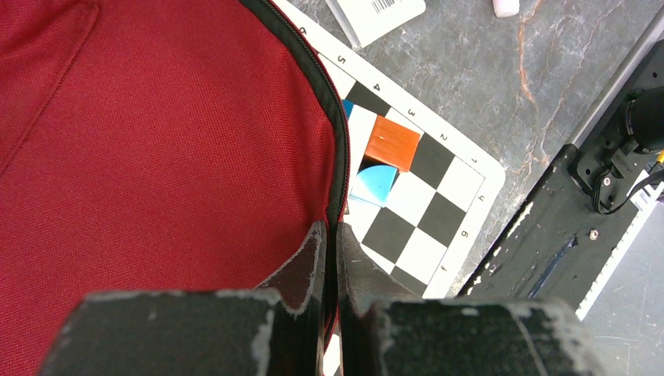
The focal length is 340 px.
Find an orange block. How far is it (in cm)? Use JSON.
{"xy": [393, 140], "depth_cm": 25.4}
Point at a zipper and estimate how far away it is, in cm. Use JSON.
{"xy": [316, 63], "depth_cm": 17.2}
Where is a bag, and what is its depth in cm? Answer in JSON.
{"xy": [174, 129], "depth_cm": 17.7}
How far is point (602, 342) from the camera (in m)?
0.35
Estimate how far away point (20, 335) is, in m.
0.16
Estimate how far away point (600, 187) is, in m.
0.33
